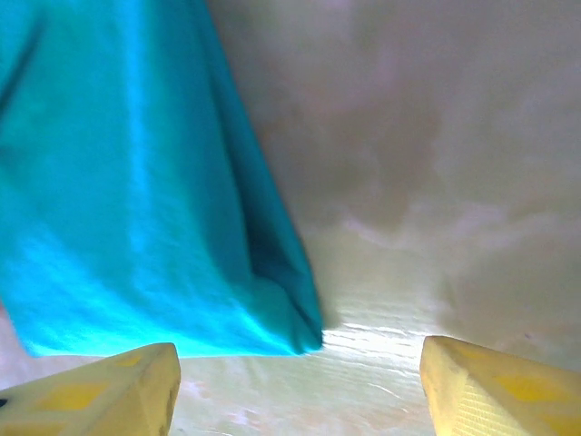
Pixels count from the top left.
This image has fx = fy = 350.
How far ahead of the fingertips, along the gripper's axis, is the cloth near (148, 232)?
I'd say 1.1 in.
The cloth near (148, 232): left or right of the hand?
Easy: left.
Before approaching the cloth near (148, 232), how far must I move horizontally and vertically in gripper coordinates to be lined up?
Move the gripper 1.8 in left and 0.9 in up.
